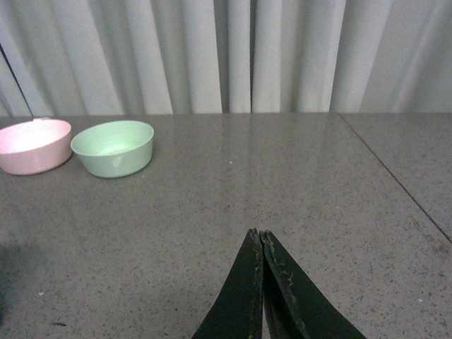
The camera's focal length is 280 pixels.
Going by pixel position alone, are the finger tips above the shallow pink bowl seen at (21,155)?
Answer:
No.
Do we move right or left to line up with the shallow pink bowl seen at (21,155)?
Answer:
Left.
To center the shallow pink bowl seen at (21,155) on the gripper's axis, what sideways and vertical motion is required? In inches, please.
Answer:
The in-plane displacement from the gripper axis to the shallow pink bowl seen at (21,155) amounts to 11.7 in left and 4.1 in down.
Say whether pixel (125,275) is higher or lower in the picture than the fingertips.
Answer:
In the picture, pixel (125,275) appears lower than the fingertips.
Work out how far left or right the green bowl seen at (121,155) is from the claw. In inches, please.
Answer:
Looks like 5.9 in left.
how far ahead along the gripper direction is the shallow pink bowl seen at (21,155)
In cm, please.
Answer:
27.3 cm along the approach axis.
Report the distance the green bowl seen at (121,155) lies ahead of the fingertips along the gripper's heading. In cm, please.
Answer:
The green bowl seen at (121,155) is 26.5 cm ahead.
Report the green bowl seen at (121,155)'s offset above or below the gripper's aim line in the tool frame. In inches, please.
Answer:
The up/down move of the end effector in its own frame that lines it up with the green bowl seen at (121,155) is 4.0 in down.
